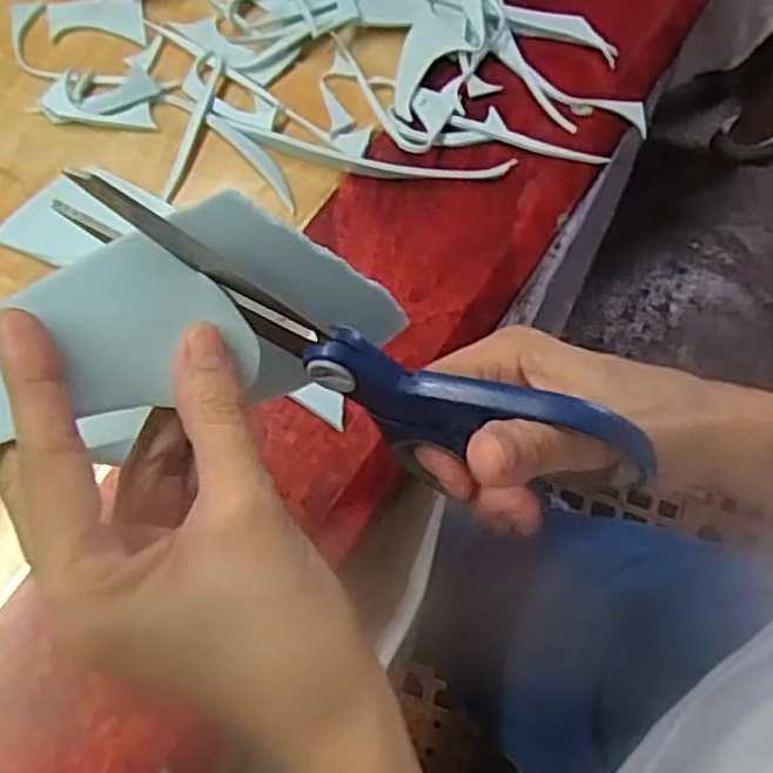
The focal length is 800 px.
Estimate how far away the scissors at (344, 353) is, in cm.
24.5
